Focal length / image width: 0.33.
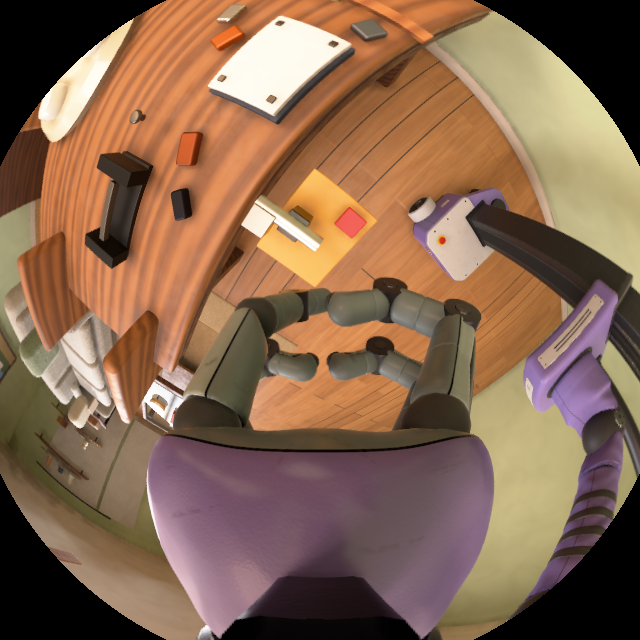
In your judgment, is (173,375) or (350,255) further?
(173,375)

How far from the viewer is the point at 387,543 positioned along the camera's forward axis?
0.016 metres

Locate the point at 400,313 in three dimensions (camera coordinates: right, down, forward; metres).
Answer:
(0.034, -0.003, 0.085)

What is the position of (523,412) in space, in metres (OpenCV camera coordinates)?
(2.013, 0.915, 1.283)

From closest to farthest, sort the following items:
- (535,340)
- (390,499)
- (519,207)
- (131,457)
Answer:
(390,499) < (519,207) < (535,340) < (131,457)

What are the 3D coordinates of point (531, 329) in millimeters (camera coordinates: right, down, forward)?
(2020, 91, 1328)

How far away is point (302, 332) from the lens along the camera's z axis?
142.6 centimetres

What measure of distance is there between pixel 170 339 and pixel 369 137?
1141mm

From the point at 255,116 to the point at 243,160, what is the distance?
3.02 inches

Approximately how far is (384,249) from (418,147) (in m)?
0.596

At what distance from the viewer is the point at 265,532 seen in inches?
0.70

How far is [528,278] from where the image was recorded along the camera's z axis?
105.6 centimetres

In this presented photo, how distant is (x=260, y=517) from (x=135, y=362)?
1.905 ft

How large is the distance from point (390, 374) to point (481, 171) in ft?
4.437

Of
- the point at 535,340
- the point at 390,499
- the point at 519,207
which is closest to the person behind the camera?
the point at 390,499

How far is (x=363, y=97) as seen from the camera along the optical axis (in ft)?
1.963

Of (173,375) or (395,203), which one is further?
(173,375)

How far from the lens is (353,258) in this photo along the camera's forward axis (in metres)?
1.113

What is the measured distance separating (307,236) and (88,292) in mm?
744

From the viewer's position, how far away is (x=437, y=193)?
859mm

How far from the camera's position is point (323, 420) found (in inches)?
84.21

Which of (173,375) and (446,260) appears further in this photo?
(173,375)

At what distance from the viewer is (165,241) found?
323mm
